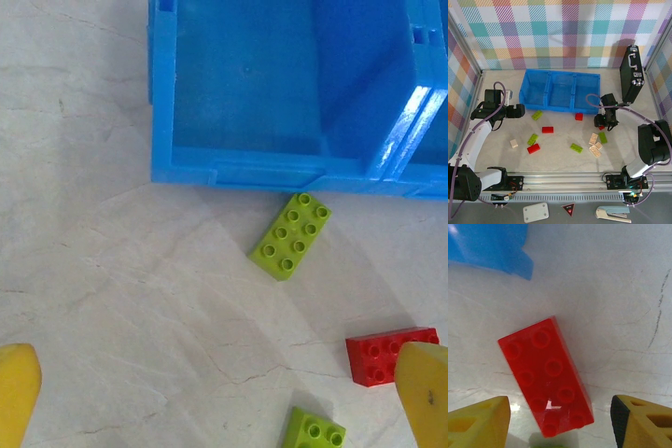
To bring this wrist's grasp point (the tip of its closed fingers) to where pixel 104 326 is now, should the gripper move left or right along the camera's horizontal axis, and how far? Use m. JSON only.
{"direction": "left", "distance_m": 0.080}

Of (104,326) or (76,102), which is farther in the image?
(76,102)

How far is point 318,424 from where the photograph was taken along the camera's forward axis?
0.788 ft

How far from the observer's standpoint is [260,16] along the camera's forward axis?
0.325 m

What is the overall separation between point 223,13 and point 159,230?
0.201 meters

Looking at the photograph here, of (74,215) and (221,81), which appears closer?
(74,215)

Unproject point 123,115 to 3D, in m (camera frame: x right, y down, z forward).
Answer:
(-0.078, -0.084, 0.282)

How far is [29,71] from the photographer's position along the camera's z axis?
0.275 m

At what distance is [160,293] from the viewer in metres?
0.258

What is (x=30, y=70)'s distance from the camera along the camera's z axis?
0.276 meters

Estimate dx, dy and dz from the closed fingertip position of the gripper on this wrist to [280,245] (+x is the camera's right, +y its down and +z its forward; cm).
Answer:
(4.2, -2.0, 17.1)

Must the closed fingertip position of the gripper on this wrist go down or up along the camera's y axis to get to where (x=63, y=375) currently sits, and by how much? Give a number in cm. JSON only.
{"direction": "down", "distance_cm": 6.4}

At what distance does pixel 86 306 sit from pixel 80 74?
17.8 cm

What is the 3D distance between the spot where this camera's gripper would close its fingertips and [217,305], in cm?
17.3

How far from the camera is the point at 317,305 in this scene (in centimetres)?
27.8

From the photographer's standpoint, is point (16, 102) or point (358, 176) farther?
point (16, 102)

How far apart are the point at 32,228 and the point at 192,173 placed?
4.77 inches

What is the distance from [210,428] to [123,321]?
0.305 feet

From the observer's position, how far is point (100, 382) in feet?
0.780

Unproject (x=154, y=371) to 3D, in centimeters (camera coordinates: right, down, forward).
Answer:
(-4.7, 10.0, 24.6)

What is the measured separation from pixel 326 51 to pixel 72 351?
31.1cm

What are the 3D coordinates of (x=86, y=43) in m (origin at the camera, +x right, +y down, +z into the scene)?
(-0.111, -0.145, 0.290)

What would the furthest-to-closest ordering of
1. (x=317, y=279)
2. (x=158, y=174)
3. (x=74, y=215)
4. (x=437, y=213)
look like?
(x=437, y=213)
(x=317, y=279)
(x=74, y=215)
(x=158, y=174)

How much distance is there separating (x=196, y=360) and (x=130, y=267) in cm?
7.9

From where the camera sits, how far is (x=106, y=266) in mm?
255

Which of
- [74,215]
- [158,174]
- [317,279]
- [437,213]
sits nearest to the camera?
[158,174]

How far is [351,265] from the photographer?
29.1cm
